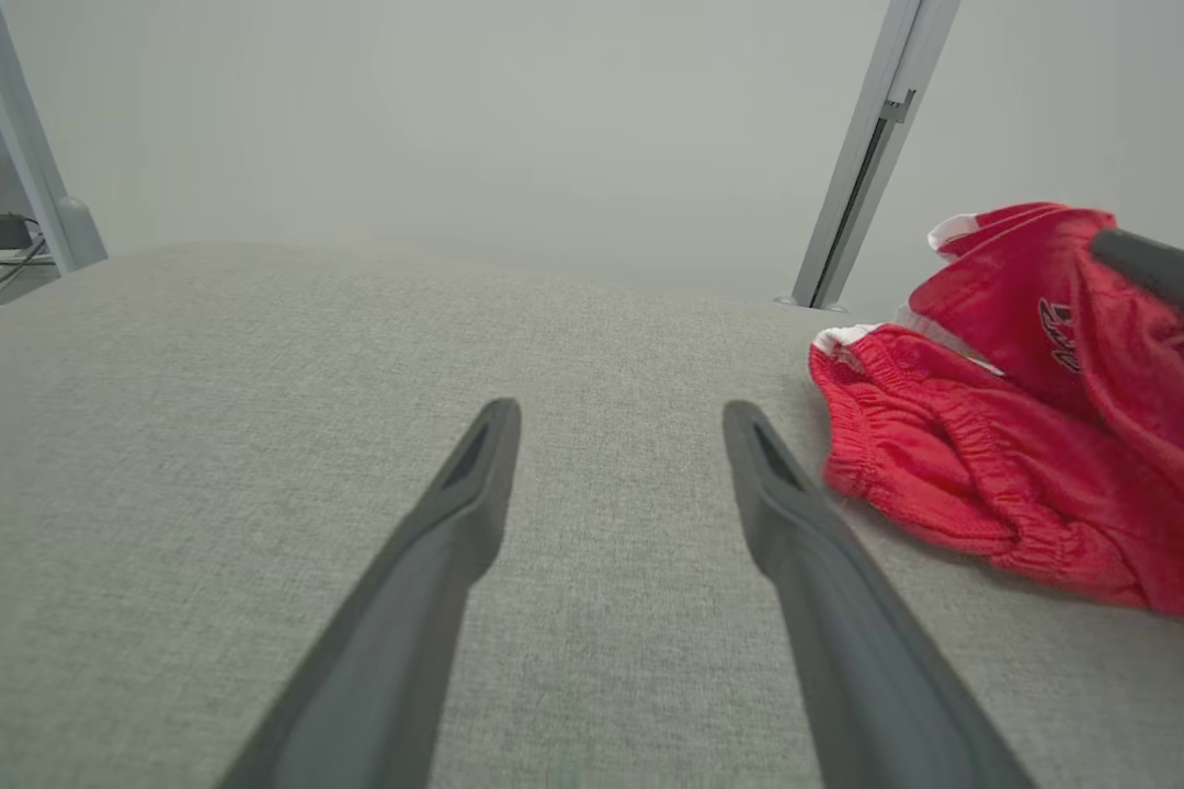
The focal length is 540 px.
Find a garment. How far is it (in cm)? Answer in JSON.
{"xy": [957, 471], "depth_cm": 21.3}
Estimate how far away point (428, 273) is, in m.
0.381
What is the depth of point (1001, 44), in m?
0.545
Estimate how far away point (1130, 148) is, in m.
0.590
